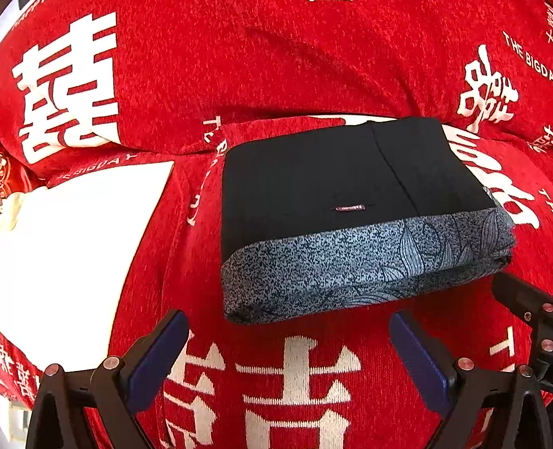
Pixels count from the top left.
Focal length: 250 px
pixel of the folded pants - (350, 208)
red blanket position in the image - (287, 69)
